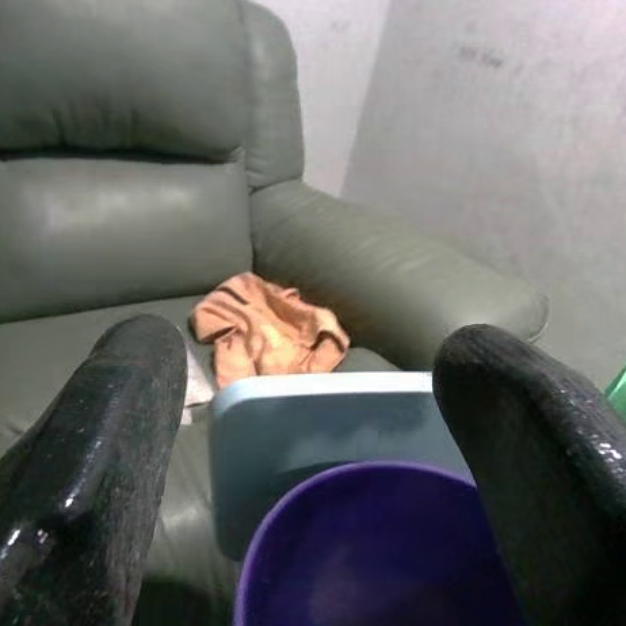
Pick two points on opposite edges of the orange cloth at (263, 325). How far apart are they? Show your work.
Actual size ≈ 21.8 cm
Opposite edges: (196, 335), (334, 315)
Apparent size = √((334 - 196)² + (335 - 315)²) = 139 px
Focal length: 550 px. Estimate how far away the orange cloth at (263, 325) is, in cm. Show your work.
Distance = focal length × actual size / apparent size = 550 × 21.8 / 139 = 86.3 cm
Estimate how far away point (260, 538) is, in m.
0.366
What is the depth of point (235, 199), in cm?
103.9
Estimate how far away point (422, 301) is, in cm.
84.4
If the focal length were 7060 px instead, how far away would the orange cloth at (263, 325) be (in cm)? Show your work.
Distance = focal length × actual size / apparent size = 7060 × 21.8 / 139 = 1107.3 cm
